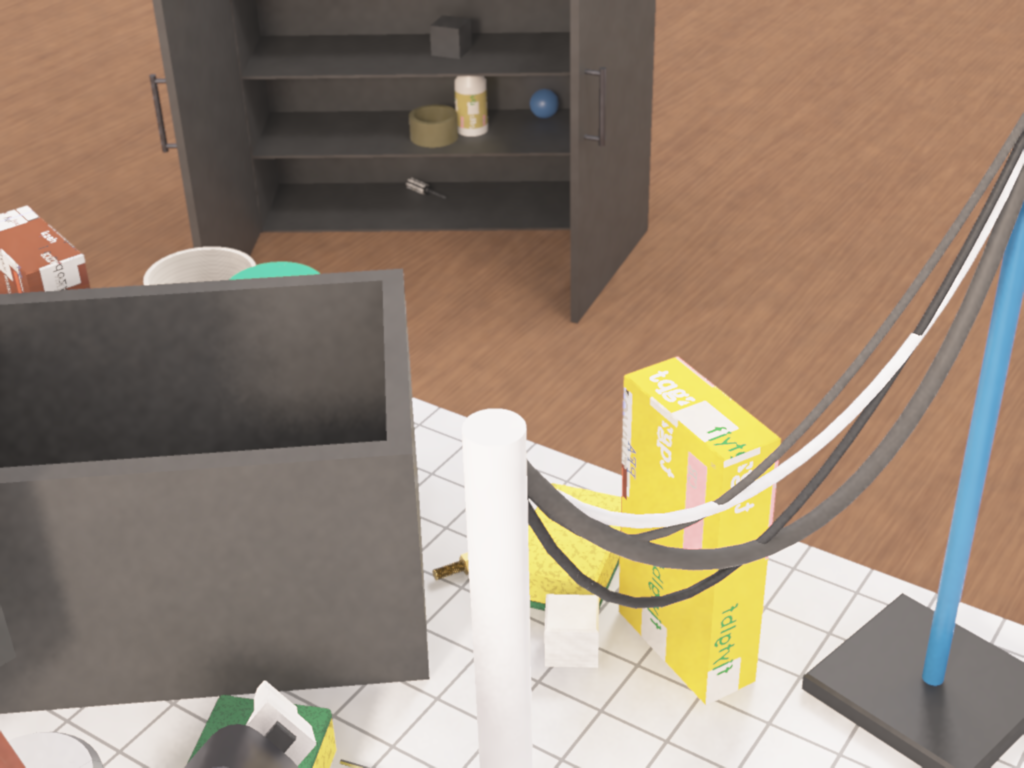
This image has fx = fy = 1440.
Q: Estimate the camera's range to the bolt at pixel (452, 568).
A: Approximately 93.7 cm.
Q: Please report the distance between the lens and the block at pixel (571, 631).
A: Approximately 85.5 cm.
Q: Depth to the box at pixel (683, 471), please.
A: Approximately 78.4 cm.
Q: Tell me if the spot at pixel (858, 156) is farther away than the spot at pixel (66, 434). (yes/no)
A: Yes.
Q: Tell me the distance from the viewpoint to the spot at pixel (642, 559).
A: Approximately 54.4 cm.
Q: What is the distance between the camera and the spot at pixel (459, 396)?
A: Approximately 239.6 cm.
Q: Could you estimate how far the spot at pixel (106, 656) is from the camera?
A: Approximately 83.4 cm.
